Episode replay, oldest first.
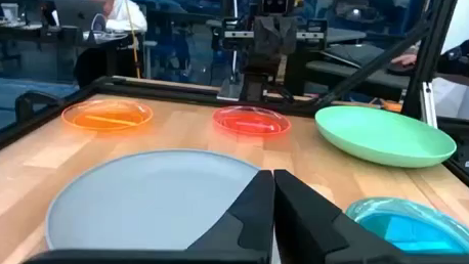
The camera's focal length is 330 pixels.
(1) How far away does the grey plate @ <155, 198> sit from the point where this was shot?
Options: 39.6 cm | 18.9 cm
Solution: 39.6 cm
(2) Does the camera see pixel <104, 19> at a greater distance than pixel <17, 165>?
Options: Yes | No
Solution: Yes
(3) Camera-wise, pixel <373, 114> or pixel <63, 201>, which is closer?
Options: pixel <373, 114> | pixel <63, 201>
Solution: pixel <63, 201>
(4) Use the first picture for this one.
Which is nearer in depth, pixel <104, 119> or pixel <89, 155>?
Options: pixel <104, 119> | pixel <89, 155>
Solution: pixel <89, 155>
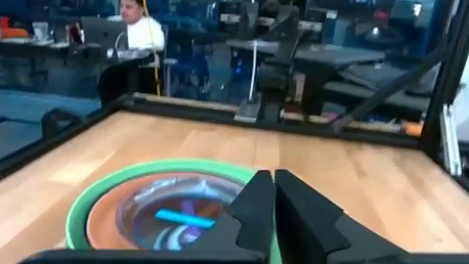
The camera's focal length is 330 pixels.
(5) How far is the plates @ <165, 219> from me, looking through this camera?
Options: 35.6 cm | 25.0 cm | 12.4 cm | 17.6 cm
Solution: 35.6 cm
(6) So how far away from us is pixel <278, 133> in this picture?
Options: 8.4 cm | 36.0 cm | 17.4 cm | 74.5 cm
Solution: 74.5 cm
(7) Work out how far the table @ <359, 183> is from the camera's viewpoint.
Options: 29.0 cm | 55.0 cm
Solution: 55.0 cm
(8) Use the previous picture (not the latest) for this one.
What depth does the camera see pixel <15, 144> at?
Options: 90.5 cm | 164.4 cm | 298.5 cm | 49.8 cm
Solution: 49.8 cm
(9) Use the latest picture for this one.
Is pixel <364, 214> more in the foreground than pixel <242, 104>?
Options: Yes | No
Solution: Yes
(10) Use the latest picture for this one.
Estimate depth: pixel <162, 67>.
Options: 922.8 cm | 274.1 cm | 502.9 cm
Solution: 274.1 cm
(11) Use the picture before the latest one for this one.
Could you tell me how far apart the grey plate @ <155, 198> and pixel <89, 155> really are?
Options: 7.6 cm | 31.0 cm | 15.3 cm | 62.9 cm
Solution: 15.3 cm
